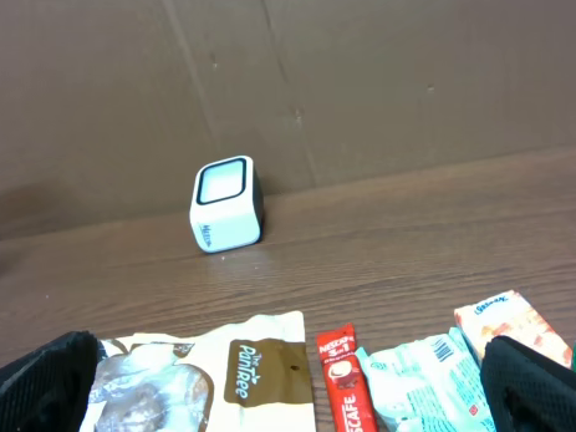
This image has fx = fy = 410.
Along the gripper's pointing direction, the packet at (x=224, y=380) lies ahead of the fingertips by 152 mm.
Seen from the wrist camera, the packet at (x=224, y=380) is offset from the fingertips by 52 mm to the left.
To be aimed dead at the packet at (x=224, y=380), I should move in my camera view down.
